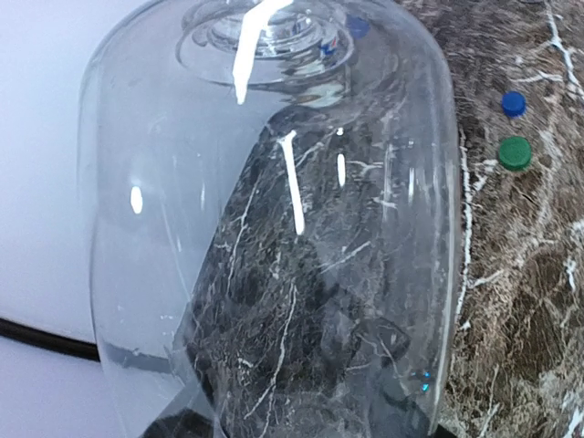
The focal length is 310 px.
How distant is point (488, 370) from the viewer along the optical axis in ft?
0.737

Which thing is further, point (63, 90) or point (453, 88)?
point (63, 90)

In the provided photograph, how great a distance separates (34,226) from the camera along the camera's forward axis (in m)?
0.455

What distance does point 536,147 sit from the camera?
10.09 inches

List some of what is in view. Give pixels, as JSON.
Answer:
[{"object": "bottle wall", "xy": [274, 238]}]

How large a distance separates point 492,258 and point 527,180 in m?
0.093

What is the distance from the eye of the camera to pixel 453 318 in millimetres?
277

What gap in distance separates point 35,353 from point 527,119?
2.816ft

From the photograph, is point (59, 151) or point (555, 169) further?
point (59, 151)

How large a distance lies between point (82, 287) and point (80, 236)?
0.346ft

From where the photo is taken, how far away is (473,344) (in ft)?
0.808

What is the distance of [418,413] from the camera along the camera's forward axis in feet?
0.827

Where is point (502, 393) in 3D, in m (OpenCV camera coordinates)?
(0.198, 0.158, 0.205)

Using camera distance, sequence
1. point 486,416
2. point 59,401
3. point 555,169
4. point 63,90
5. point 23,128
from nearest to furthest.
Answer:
point 486,416
point 555,169
point 59,401
point 23,128
point 63,90

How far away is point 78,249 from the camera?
517 mm

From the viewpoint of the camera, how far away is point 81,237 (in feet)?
1.700

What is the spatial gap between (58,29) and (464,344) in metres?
0.787

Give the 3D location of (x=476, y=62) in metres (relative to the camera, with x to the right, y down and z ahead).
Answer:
(0.268, -0.219, 0.341)
